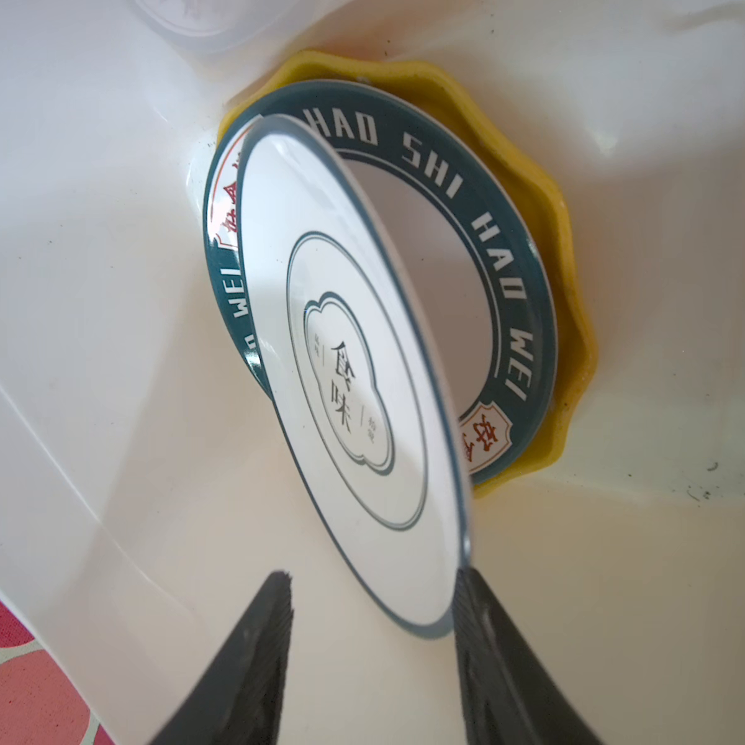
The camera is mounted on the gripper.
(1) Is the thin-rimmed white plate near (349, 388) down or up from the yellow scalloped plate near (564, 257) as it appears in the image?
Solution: down
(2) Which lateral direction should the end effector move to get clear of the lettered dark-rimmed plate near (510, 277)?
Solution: left
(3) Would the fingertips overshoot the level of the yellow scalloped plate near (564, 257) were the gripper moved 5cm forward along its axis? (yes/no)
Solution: No.
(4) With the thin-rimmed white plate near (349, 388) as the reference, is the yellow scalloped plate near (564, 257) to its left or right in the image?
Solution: right
